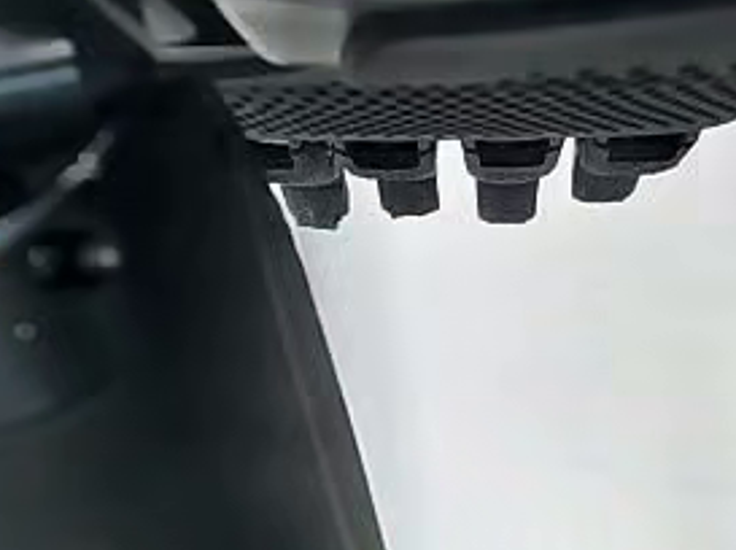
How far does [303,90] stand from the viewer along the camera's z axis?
0.08m

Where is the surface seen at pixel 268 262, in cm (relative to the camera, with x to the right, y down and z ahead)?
(-0.7, -0.1, 6.3)

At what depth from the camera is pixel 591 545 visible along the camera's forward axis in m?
0.50

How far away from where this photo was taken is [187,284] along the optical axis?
56 mm

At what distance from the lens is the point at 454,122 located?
0.328ft

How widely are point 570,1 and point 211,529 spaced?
0.141 feet

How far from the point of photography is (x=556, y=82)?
3.10 inches

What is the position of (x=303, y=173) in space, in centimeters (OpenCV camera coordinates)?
(-0.9, -1.4, 11.8)

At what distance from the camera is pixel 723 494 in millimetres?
521

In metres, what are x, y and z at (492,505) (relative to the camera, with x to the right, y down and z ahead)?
(0.076, 0.143, 0.488)

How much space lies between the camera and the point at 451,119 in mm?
99

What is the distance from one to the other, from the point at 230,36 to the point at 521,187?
8.9 centimetres

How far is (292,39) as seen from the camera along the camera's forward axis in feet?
0.20

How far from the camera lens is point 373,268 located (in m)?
0.47

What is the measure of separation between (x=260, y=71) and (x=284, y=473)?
0.107 ft
